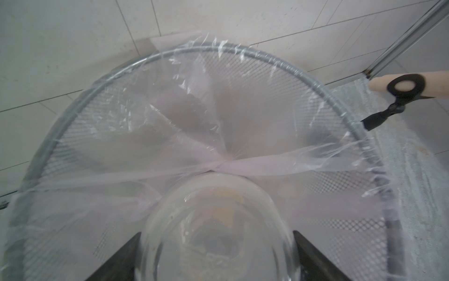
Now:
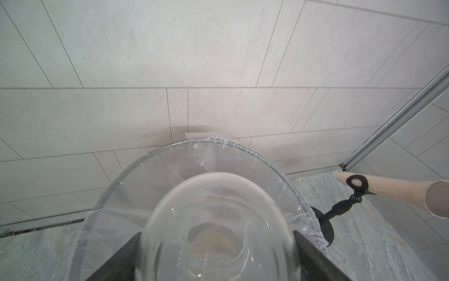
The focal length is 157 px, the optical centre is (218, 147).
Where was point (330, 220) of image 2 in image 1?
hidden
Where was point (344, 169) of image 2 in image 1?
[368, 76]
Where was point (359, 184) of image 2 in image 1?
[409, 88]
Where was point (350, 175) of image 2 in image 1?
[395, 77]
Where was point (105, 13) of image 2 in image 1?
out of view
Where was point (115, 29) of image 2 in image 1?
out of view
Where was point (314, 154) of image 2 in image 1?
[337, 60]
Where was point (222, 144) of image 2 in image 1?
[216, 51]
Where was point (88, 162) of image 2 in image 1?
[41, 115]
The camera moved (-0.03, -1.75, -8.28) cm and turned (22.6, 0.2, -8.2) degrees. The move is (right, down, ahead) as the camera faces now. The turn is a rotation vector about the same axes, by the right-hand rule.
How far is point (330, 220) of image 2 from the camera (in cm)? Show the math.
In image 1: hidden, so can't triangulate
Depth ~ 49.8 cm
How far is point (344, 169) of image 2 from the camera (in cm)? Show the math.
In image 1: (368, 76)
Lens distortion: small, but non-square pixels can throw off triangulation
Depth ~ 68.8 cm
